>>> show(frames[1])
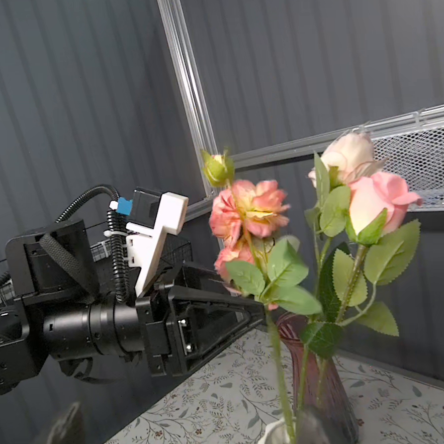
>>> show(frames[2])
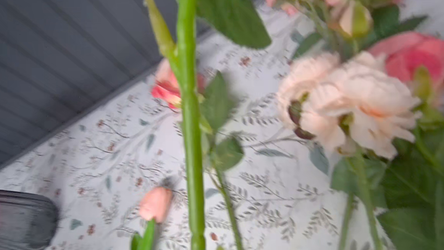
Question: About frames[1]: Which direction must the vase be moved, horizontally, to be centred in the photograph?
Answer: Left.

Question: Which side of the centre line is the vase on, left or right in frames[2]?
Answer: Left.

